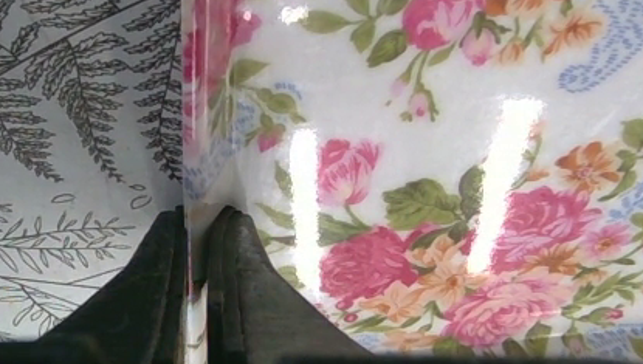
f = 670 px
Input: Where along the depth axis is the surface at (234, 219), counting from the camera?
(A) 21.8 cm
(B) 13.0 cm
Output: B
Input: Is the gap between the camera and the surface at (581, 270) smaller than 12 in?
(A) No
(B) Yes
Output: B
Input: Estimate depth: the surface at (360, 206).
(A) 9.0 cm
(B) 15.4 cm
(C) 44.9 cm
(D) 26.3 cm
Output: B
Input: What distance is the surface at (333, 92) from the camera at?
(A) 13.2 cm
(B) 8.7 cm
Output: A
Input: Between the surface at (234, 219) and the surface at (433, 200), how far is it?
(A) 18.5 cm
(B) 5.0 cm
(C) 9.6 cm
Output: B
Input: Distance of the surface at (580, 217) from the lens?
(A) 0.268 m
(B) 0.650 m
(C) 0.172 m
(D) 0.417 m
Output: C
